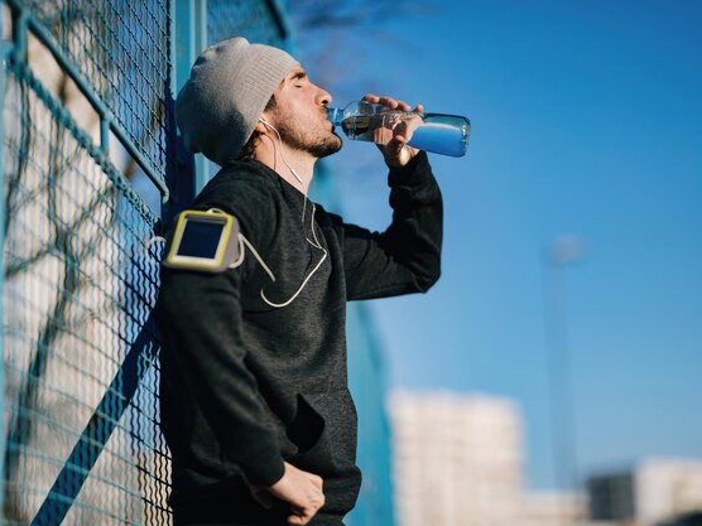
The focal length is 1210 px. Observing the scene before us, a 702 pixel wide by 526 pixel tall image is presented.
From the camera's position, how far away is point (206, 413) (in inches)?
96.3

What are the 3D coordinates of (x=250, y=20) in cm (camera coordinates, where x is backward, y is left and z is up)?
(-474, 39, 95)

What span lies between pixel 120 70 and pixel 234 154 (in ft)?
1.27

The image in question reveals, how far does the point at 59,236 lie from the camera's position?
9.03ft

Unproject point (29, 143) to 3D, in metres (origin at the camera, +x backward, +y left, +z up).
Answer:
(-2.63, 0.70, 0.26)

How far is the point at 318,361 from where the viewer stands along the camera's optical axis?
2.87 metres

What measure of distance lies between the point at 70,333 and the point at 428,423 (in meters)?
30.6

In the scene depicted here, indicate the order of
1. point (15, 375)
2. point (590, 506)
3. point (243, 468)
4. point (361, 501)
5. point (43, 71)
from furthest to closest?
point (590, 506), point (361, 501), point (43, 71), point (15, 375), point (243, 468)

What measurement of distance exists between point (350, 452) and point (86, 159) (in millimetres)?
949

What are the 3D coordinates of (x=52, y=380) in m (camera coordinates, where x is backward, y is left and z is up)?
(-3.50, 0.86, -0.34)

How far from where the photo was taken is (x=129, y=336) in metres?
3.14

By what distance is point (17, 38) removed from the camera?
234cm

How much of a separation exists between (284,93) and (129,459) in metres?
1.10

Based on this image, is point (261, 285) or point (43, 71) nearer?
point (261, 285)

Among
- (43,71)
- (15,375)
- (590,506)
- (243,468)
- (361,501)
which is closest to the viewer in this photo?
(243,468)

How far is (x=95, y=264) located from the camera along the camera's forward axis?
10.5ft

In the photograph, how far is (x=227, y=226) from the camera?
8.43ft

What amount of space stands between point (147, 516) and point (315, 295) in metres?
0.72

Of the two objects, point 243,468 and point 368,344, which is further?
point 368,344

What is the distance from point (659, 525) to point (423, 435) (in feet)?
36.3

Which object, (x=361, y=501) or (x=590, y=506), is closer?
(x=361, y=501)

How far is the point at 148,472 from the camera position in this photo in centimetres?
302

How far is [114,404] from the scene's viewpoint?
2980 millimetres
